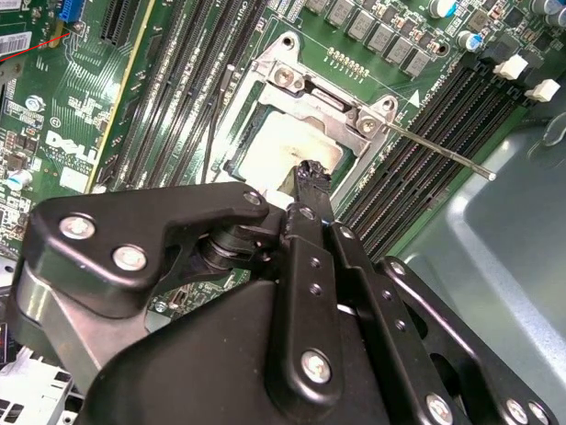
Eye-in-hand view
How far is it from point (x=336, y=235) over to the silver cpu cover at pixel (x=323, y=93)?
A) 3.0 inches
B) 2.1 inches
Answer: A
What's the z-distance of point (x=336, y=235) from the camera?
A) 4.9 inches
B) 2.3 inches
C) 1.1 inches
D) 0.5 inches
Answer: A
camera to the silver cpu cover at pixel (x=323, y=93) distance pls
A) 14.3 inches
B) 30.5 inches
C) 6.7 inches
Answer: C
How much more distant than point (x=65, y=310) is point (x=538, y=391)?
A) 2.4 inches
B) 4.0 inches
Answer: A
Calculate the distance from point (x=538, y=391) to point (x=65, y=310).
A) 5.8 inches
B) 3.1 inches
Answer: A
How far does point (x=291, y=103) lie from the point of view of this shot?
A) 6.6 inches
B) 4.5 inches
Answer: A
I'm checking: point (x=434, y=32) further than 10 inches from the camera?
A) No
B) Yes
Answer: A
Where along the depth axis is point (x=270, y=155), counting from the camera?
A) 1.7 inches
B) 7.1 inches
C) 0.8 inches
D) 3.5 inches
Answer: B
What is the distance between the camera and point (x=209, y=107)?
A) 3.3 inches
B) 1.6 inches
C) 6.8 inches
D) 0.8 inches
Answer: C
